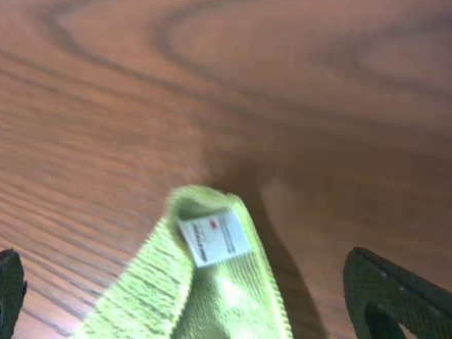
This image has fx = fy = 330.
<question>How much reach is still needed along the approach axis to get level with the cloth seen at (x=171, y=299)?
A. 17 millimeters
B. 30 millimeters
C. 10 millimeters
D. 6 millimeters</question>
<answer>B</answer>
